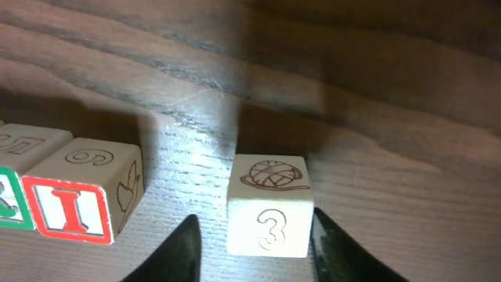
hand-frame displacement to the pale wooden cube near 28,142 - Left 8.8cm, up 2.8cm, forward 1.8cm
